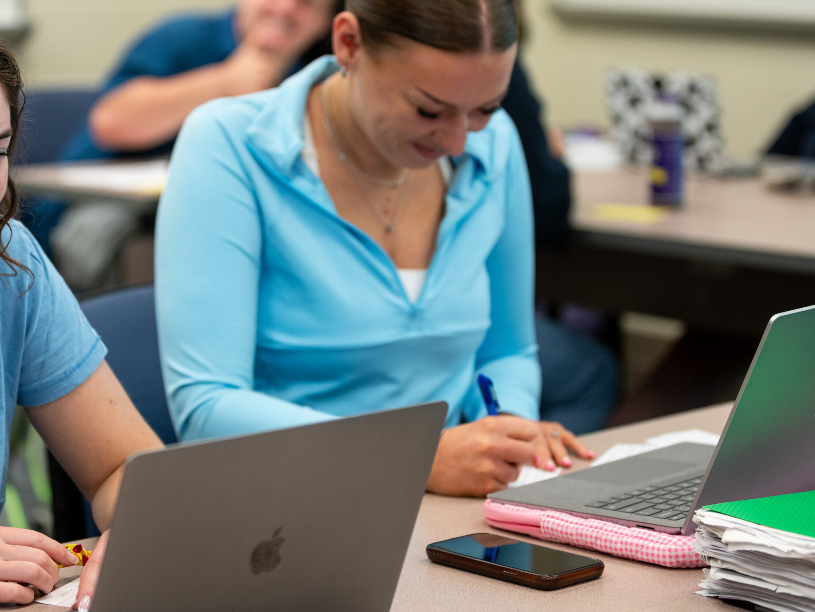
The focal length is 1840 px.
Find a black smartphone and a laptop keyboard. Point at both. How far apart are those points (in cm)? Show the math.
Black smartphone: pixel (515, 561), depth ≈ 153.4 cm
Laptop keyboard: pixel (655, 500), depth ≈ 164.1 cm
Offset across the image ≈ 14.5 cm
Depth offset = 164.1 - 153.4 = 10.7 cm
Distance = √(offset across the image² + depth offset²) = √(14.5² + 10.7²) = 18.0 cm
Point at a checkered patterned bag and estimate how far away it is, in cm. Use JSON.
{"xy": [596, 534], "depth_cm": 158.3}
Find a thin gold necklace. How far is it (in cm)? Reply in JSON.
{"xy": [362, 174], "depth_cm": 206.9}
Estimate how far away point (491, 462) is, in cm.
173.0
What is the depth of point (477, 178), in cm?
210.9
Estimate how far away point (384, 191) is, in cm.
207.8
